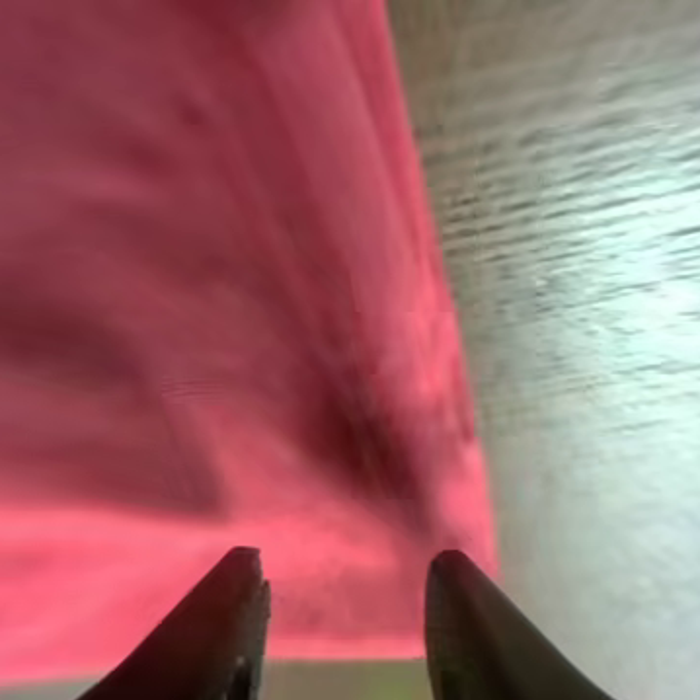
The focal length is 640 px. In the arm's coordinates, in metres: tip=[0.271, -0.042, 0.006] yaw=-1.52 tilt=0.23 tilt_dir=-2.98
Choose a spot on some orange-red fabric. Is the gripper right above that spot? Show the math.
Orange-red fabric: pixel (96, 357)
Spot straight below the gripper: (341, 529)
Error right in the picture ≈ -0.032 m
Error up in the picture ≈ 0.034 m
Picture right, in the arm's axes = (cos(yaw), sin(yaw)) = (cos(-1.52), sin(-1.52)) = (0.051, -0.999)
Picture up, in the arm's axes = (-sin(yaw), cos(yaw)) = (0.999, 0.051)
Move = error right · picture right + error up · picture up = -0.032 · (0.051, -0.999) + 0.034 · (0.999, 0.051) = (0.032, 0.034) m
Target = tip + move = (0.271, -0.042) + (0.032, 0.034) = (0.303, -0.008) m
Distance to move = √(0.032² + 0.034²) = 0.047 m
Lined up (within 0.02 m)? 0.047 ≥ 0.02, so no
